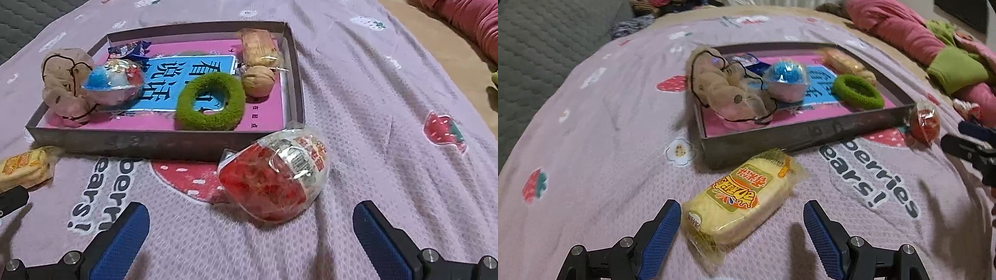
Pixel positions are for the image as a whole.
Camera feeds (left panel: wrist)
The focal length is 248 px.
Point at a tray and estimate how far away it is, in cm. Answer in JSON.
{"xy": [158, 138], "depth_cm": 19.0}
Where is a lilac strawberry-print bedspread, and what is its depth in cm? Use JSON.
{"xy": [356, 100], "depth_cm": 24.6}
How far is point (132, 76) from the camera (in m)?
0.24
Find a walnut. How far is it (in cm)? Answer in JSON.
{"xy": [258, 80], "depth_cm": 23.8}
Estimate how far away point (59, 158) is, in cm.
20.5
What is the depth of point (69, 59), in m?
0.24
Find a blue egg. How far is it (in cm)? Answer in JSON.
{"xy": [114, 84], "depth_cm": 22.2}
